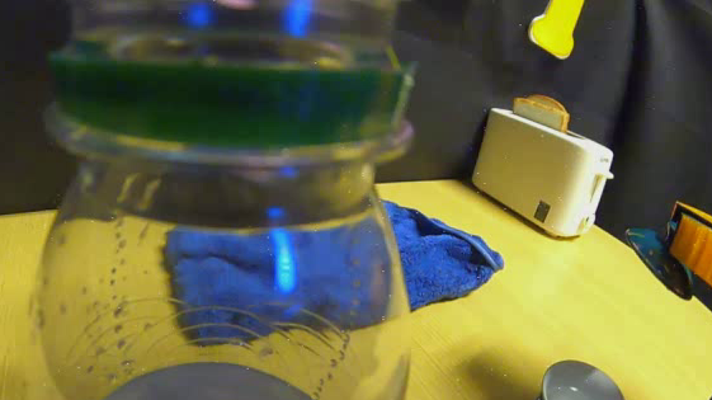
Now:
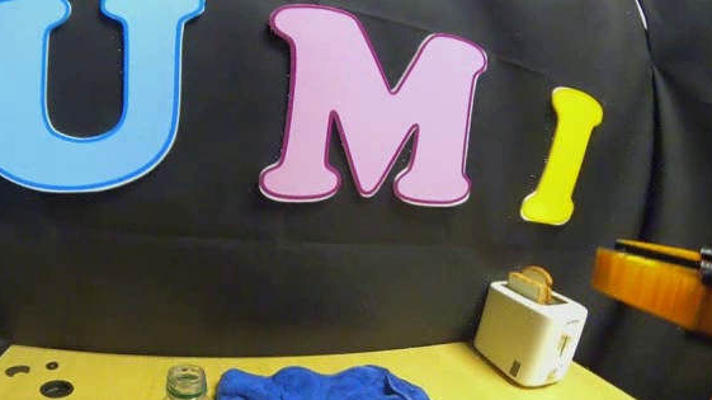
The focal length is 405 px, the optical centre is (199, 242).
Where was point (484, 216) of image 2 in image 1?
[495, 26]
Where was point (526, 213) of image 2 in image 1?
[534, 35]
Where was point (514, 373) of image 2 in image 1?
[541, 219]
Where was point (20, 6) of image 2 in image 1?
out of view
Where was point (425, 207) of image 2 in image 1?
out of view
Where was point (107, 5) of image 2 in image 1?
out of view
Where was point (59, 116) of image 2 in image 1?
out of view
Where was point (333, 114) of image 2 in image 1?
out of view
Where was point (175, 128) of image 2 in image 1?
out of view
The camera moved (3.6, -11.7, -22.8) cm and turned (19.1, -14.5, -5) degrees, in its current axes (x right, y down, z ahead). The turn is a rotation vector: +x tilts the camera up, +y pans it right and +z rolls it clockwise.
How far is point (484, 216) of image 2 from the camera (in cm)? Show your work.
Same point in image 1: (495, 26)
Lens distortion: too large to triangulate
Depth: about 54.9 cm
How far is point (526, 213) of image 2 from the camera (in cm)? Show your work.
Same point in image 1: (534, 35)
Lens distortion: too large to triangulate
Depth: about 54.9 cm
